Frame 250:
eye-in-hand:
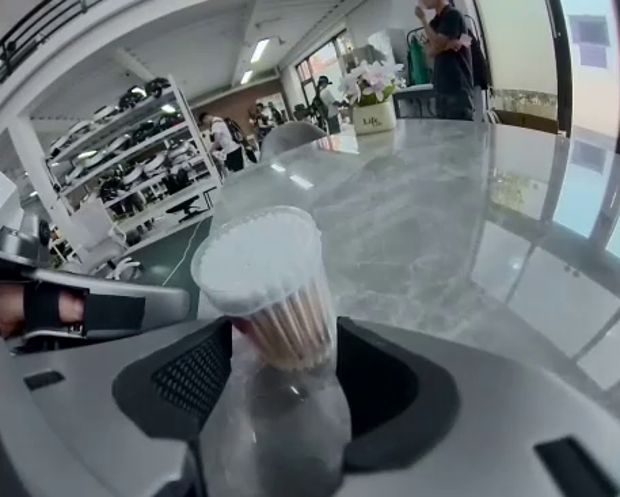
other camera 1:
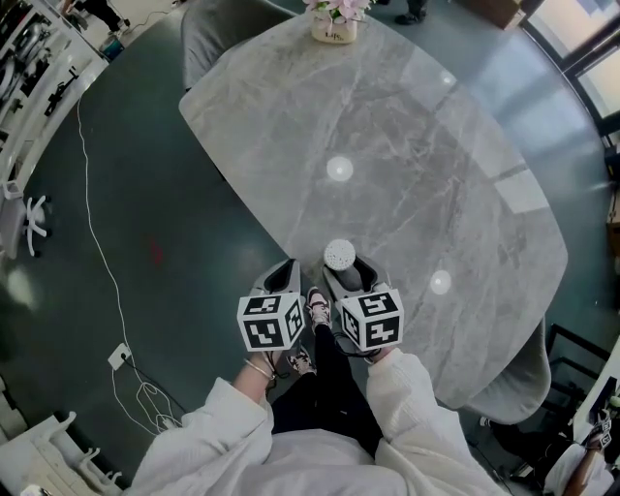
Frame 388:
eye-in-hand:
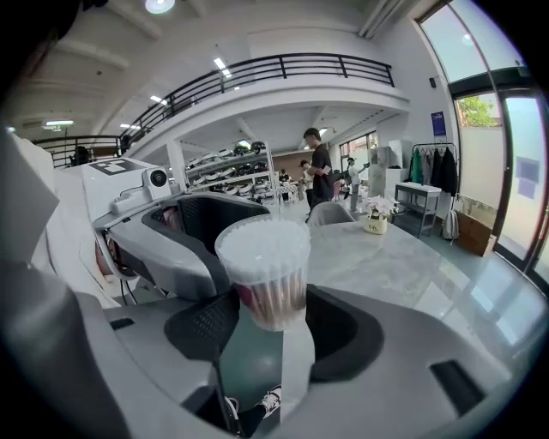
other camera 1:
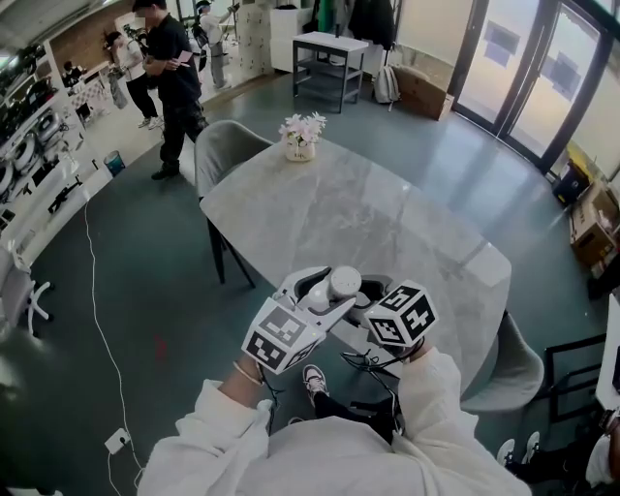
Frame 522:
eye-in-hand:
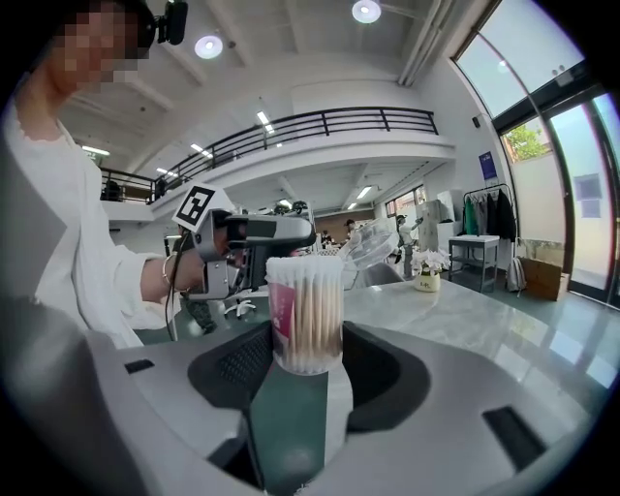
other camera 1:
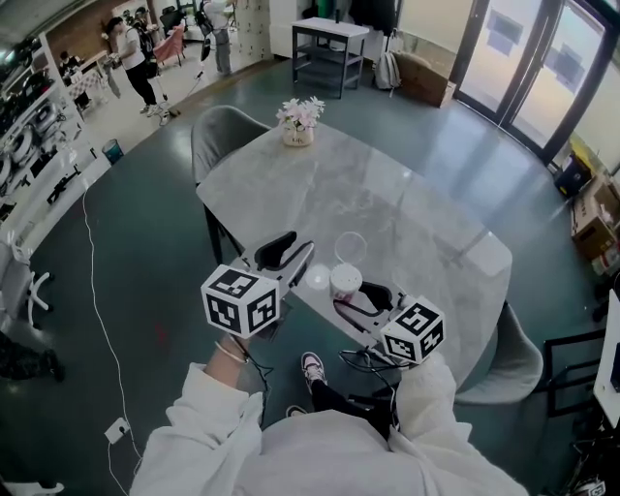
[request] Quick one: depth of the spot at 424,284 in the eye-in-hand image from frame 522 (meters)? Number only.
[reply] 0.56
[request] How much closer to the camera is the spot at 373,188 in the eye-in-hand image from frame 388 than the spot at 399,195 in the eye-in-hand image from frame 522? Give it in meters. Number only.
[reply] 1.61
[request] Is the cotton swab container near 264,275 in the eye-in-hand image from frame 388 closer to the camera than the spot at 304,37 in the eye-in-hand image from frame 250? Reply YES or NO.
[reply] YES
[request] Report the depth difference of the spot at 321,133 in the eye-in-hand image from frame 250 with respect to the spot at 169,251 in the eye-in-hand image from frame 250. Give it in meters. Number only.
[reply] -1.06
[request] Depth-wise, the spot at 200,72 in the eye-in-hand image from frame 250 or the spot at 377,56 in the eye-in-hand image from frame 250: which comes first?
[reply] spot at 377,56 in the eye-in-hand image from frame 250
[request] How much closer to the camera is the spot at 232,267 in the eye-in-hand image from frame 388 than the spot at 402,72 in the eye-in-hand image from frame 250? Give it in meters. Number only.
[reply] 2.12
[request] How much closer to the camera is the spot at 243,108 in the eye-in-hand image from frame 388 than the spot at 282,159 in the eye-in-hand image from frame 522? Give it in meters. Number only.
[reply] 0.52
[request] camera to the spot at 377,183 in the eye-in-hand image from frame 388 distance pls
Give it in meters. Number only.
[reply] 2.79
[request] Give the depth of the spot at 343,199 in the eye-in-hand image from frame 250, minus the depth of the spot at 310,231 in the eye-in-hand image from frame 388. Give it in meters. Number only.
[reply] -0.46
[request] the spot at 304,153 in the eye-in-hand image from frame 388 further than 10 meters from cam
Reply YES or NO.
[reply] NO
